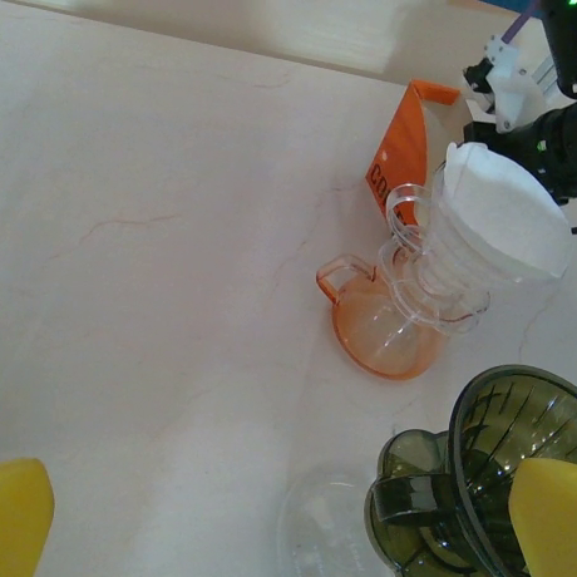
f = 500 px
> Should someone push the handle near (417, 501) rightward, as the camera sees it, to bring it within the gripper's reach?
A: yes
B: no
B
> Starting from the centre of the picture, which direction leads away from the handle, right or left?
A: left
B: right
A
